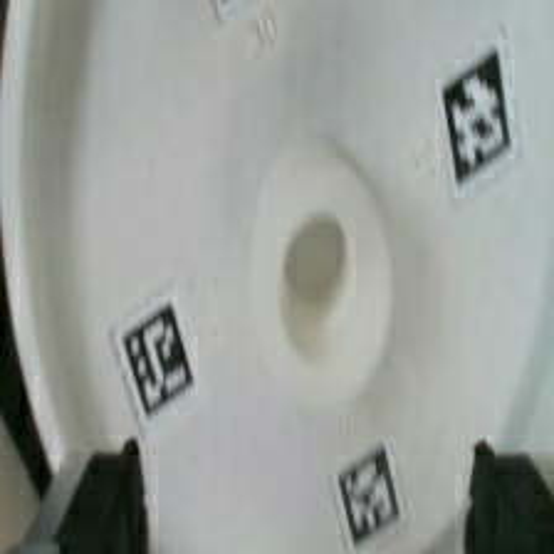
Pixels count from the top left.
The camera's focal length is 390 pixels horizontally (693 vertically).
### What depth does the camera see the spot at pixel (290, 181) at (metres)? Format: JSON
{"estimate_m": 0.139}

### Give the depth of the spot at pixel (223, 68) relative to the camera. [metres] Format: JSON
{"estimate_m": 0.135}

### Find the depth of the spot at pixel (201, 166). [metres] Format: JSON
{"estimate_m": 0.140}

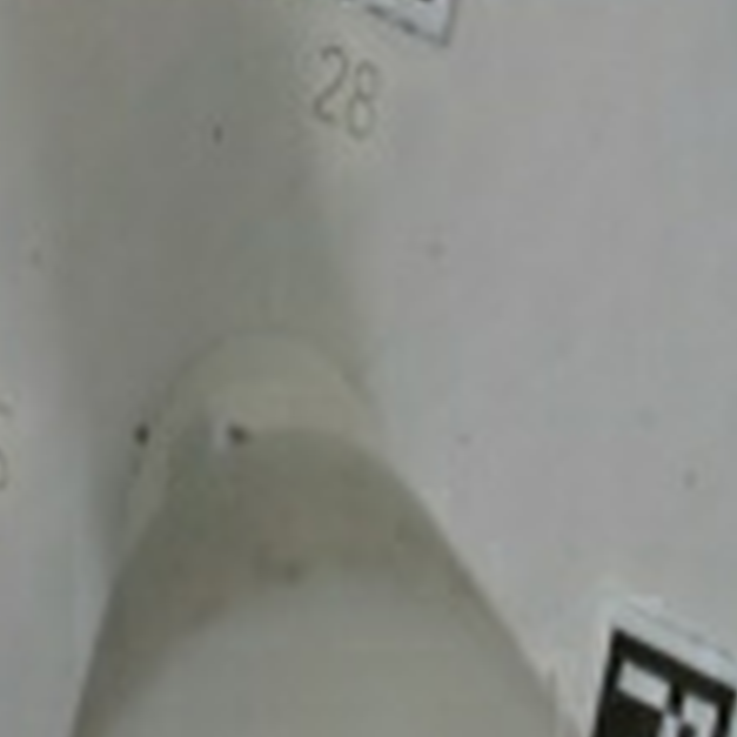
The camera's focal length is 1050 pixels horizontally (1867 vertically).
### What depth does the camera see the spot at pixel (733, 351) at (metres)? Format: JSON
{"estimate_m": 0.164}

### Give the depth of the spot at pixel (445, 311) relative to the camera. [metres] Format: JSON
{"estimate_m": 0.157}

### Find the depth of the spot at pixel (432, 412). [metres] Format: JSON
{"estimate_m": 0.158}

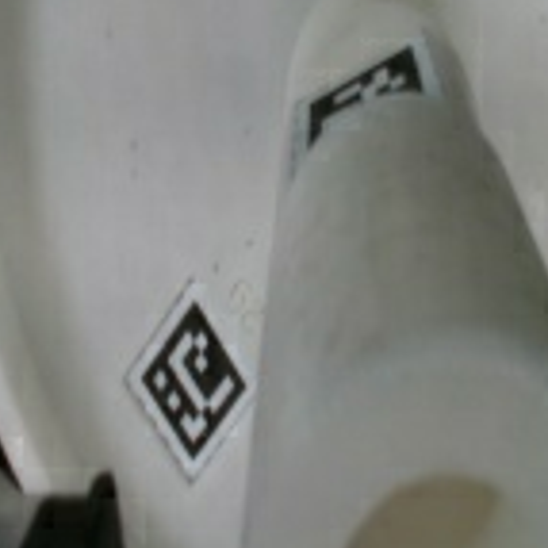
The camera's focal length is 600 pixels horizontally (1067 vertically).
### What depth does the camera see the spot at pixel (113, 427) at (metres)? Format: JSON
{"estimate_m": 0.171}

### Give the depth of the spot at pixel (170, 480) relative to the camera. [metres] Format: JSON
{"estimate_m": 0.175}

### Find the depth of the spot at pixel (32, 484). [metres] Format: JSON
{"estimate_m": 0.164}

